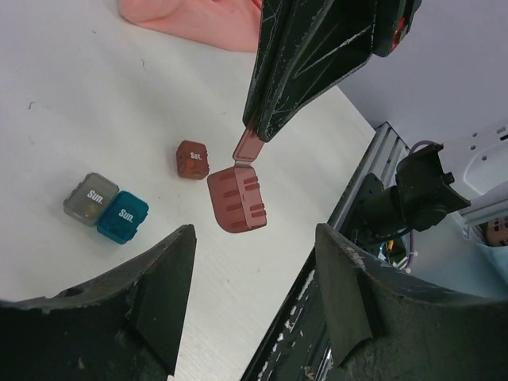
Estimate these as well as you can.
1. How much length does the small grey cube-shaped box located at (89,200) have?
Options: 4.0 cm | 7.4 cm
4.0 cm
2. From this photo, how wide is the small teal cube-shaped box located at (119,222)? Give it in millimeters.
28 mm
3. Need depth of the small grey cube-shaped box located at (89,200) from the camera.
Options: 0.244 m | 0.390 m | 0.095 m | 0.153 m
0.244 m
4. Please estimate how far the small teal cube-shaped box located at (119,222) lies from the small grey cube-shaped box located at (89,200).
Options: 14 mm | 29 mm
29 mm
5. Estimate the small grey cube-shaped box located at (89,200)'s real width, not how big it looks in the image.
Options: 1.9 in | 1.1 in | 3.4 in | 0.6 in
1.1 in
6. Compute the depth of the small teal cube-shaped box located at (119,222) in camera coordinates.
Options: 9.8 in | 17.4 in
9.8 in
